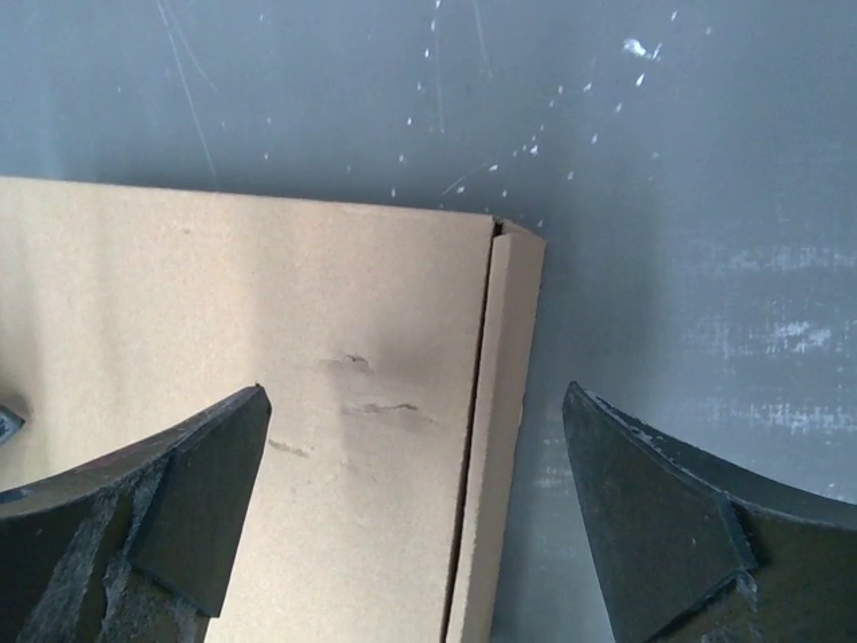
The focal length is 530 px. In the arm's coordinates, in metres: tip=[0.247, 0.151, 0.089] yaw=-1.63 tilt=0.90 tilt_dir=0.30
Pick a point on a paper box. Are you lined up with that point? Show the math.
Paper box: pixel (240, 336)
Spot straight below the gripper: (438, 388)
Offset right in the image ~ -0.076 m
Offset up in the image ~ 0.015 m
Image right, in the arm's axes = (cos(yaw), sin(yaw)) = (cos(-1.63), sin(-1.63)) = (-0.059, -0.998)
Image up, in the arm's axes = (-sin(yaw), cos(yaw)) = (0.998, -0.059)
Move = offset right * image right + offset up * image up = -0.076 * (-0.059, -0.998) + 0.015 * (0.998, -0.059) = (0.019, 0.075) m
New position = tip + move = (0.247, 0.151) + (0.019, 0.075) = (0.266, 0.226) m
Distance to move = sqrt(0.019**2 + 0.075**2) = 0.077 m
Lined up (within 0.02 m)? 0.077 >= 0.02, so no
